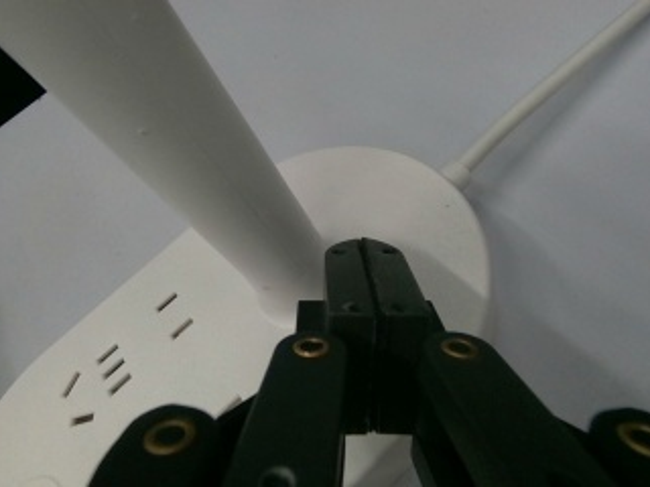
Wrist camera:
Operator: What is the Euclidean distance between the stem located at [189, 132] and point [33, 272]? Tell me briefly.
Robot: I get 20.2 centimetres.
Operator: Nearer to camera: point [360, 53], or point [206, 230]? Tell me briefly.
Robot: Pretty sure it's point [206, 230].
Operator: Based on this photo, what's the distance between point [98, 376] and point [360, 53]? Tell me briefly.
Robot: My estimate is 18.8 centimetres.
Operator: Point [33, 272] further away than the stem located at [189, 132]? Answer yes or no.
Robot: Yes
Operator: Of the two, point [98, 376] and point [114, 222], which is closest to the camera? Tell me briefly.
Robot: Point [98, 376], by the look of it.
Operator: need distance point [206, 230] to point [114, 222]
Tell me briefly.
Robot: Approximately 15.5 centimetres.
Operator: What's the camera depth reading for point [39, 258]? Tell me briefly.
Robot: That's 22.8 centimetres.
